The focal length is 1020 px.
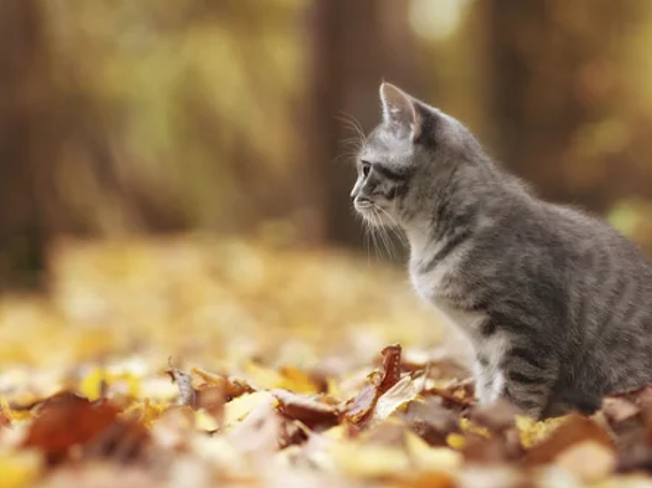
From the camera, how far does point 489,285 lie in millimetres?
2783

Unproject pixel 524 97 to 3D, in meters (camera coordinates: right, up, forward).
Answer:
(1.77, 1.30, 9.14)

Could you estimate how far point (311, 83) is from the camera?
9258mm

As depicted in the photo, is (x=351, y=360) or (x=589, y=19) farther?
(x=589, y=19)

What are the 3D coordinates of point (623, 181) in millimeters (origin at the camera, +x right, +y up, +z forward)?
(3027, 638, 10526)

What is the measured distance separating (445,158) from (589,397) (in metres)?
0.81

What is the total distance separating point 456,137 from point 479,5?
7655mm

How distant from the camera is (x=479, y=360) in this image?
294cm

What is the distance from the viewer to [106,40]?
33.9ft

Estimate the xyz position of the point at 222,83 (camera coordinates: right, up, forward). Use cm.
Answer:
(-113, 177, 1120)

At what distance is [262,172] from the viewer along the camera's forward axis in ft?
39.7

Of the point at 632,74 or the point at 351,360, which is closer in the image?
the point at 351,360

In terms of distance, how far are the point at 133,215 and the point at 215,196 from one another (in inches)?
41.0

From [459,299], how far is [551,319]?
0.88 feet

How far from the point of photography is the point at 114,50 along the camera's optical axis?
34.2ft

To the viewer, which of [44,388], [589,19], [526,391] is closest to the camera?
[526,391]

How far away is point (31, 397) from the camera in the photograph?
310 centimetres

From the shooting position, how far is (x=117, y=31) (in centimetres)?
1054

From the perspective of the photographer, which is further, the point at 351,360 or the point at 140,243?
the point at 140,243

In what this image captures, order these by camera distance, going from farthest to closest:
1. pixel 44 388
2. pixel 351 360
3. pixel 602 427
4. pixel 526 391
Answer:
pixel 351 360 → pixel 44 388 → pixel 526 391 → pixel 602 427

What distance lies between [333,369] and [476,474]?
1.96 m

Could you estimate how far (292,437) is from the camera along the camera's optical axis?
7.51 ft

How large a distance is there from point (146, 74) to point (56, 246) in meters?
2.40
